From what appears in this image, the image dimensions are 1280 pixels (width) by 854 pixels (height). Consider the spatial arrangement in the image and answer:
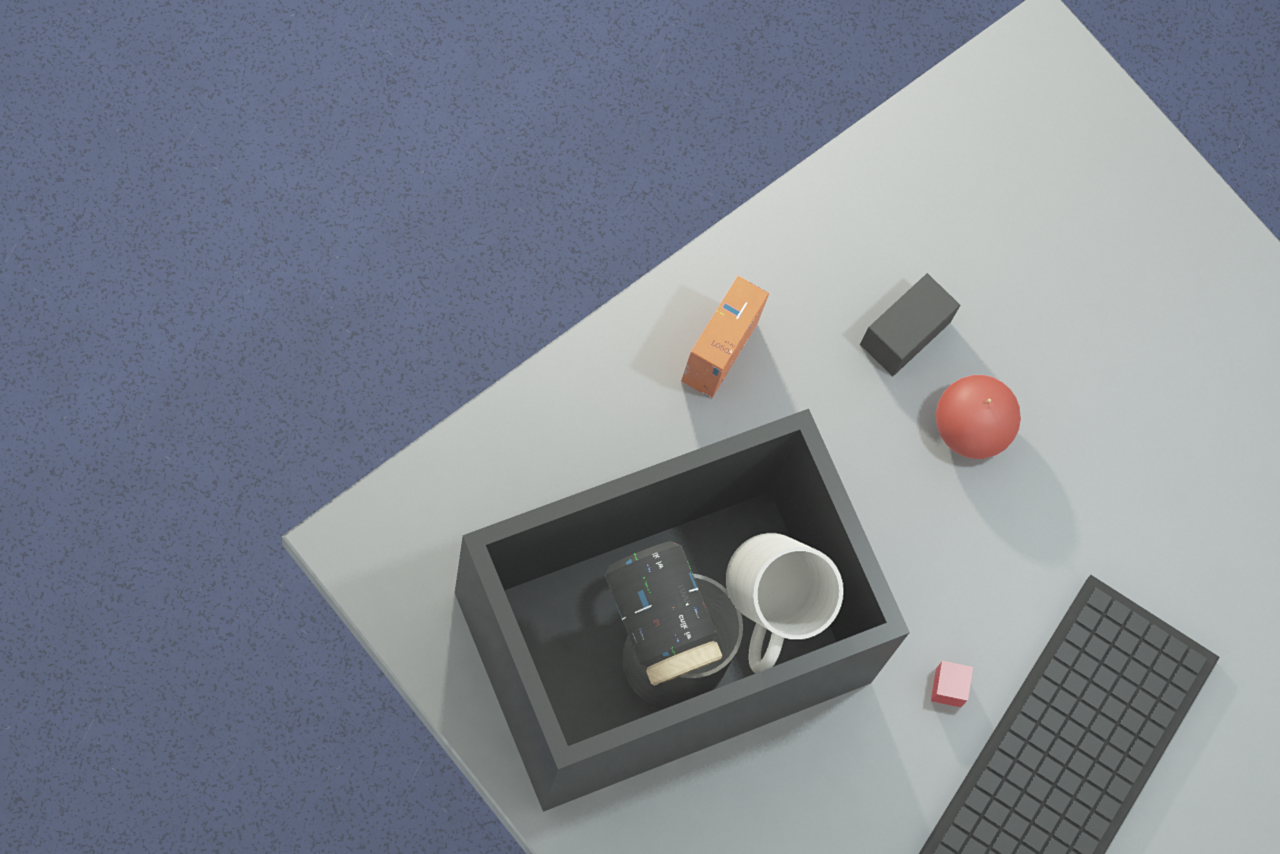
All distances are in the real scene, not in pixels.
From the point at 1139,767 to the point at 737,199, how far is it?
3.476 feet

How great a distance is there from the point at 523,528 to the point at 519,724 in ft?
0.556

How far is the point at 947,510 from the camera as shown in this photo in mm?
2401

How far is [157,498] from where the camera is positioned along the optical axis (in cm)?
299.5

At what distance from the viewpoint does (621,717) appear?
7.576 ft

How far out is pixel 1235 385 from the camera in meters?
2.467

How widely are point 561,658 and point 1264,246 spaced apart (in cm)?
75.2

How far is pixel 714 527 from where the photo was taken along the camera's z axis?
2371mm

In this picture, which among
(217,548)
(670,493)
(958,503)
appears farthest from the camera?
(217,548)

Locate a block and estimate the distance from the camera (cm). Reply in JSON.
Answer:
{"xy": [951, 684], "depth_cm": 232.3}

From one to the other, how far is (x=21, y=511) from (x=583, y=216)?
70.8cm

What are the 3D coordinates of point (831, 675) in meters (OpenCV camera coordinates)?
(0.154, 0.200, 2.224)

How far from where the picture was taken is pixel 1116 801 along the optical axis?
231.8 cm

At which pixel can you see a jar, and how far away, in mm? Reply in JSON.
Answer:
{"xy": [663, 612], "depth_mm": 2152}

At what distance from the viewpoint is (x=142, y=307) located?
10.053ft

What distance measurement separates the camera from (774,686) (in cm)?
216.4

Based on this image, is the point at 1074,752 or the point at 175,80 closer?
the point at 1074,752

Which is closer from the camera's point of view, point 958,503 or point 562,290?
point 958,503

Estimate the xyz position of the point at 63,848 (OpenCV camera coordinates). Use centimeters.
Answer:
(-59.6, 43.6, 286.4)
